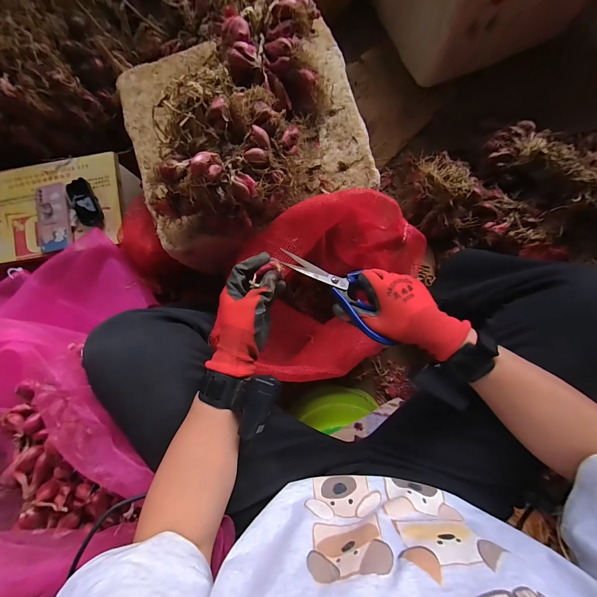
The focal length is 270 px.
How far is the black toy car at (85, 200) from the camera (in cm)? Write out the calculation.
Endpoints: (75, 179), (101, 229)
Physical size ≈ 13.2 cm
Size in pixels = √((101 − 75)² + (229 − 179)²) = 56 px
Depth = focal length × physical size / size in pixels = 270 × 13.2 / 56 = 63.6 cm
